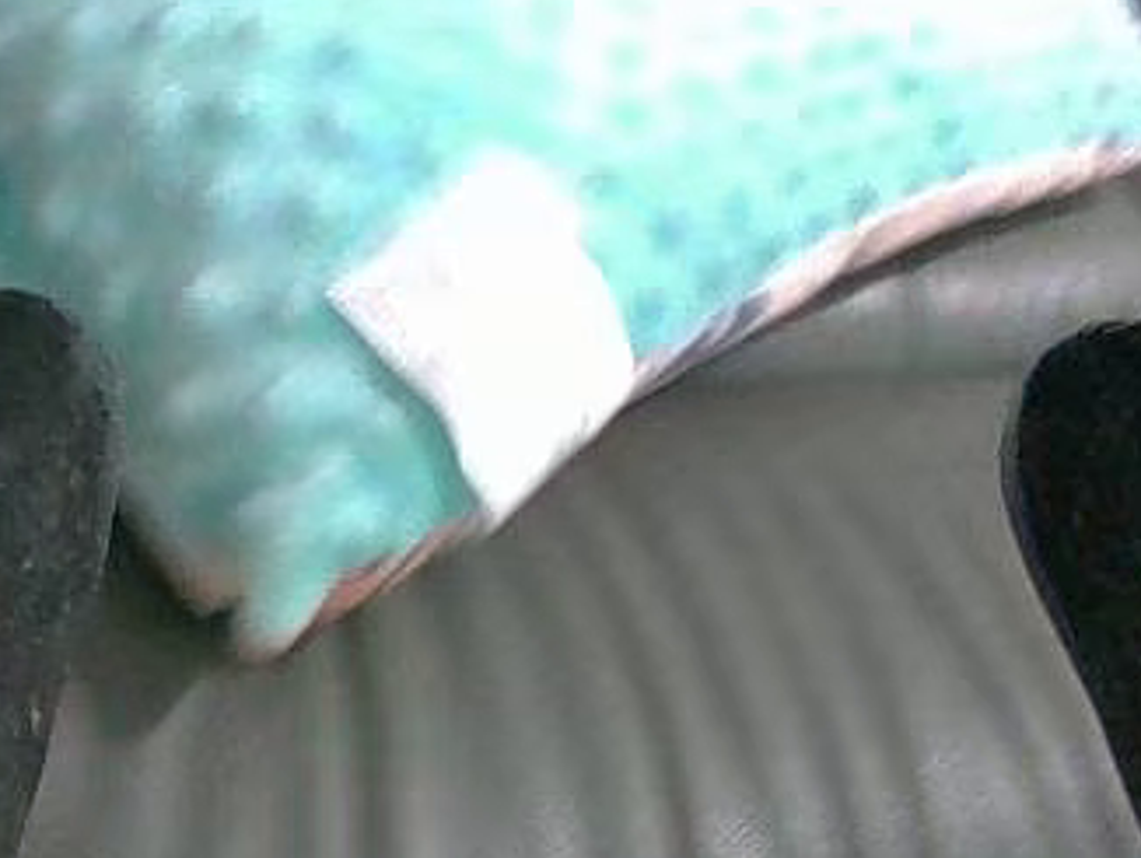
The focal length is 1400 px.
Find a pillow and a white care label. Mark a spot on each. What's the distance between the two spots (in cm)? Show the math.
Pillow: at (418, 127), depth ≈ 28.4 cm
White care label: at (488, 302), depth ≈ 26.6 cm
Gap across the image ≈ 3.8 cm
Depth gap = 28.4 - 26.6 = 1.8 cm
Distance = sqrt(gap across the image^2 + depth gap^2) = sqrt(3.8^2 + 1.8^2) = 4.2 cm
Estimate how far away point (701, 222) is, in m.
0.325
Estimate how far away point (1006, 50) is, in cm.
44.1
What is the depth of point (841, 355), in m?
0.452
